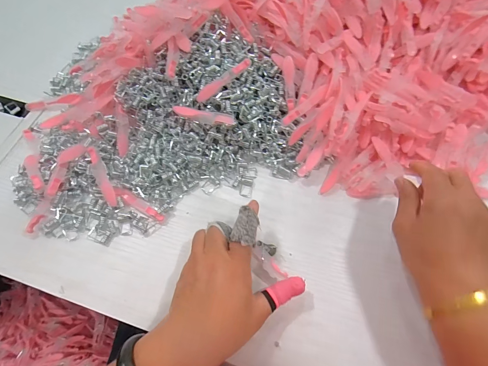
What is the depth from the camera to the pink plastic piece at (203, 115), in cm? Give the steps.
Opposite edges: (173, 111), (235, 122)
Real size parallel to the image plane ≈ 7.7 cm
Size in pixels = sqrt((235 - 173)^2 + (122 - 111)^2) = 63 px
Focal length ≈ 280 px
Distance = focal length * real size / size in pixels = 280 * 7.7 / 63 = 34.2 cm
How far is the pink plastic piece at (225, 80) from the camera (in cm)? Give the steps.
Opposite edges: (196, 99), (250, 63)
Real size parallel to the image plane ≈ 8.1 cm
Size in pixels = sqrt((250 - 196)^2 + (99 - 63)^2) = 65 px
Distance = focal length * real size / size in pixels = 280 * 8.1 / 65 = 34.9 cm
